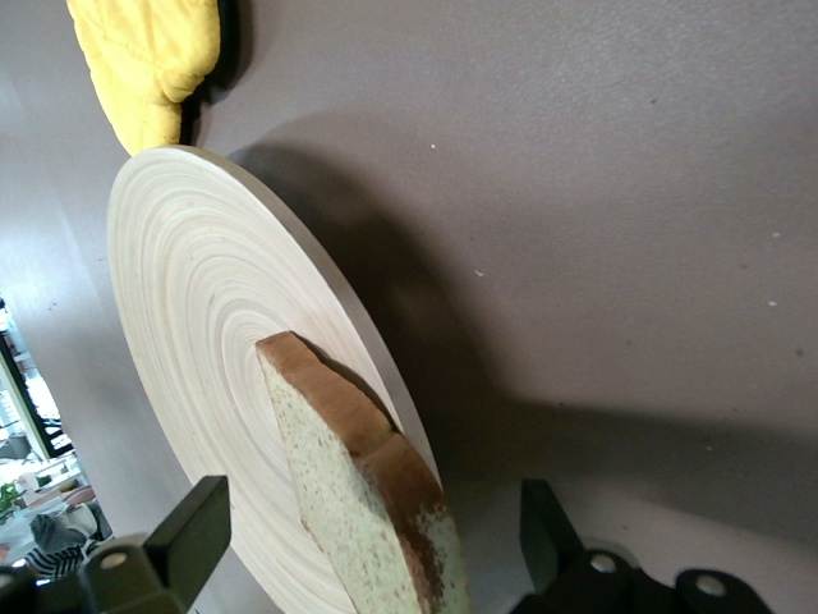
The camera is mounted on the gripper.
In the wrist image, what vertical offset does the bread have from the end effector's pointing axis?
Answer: down by 0.1 cm
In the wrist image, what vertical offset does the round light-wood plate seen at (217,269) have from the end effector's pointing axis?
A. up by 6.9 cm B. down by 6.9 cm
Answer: A.
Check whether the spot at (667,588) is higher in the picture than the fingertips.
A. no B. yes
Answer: A.
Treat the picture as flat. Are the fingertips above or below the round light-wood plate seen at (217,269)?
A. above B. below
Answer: B.
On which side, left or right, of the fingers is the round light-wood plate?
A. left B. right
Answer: A.
